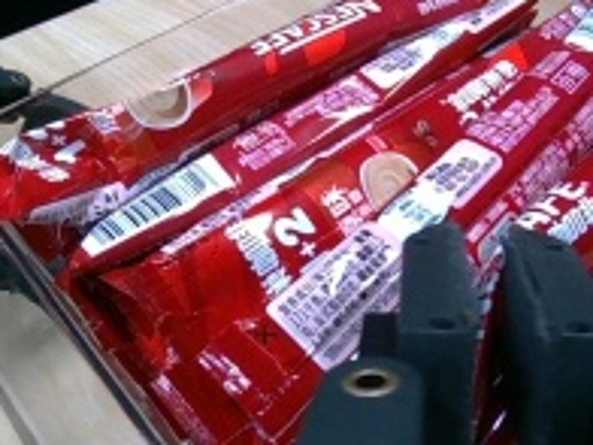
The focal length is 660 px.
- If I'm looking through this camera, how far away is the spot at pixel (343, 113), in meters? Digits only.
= 0.160
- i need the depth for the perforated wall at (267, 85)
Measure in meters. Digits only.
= no perforated wall visible
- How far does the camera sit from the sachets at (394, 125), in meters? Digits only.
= 0.136
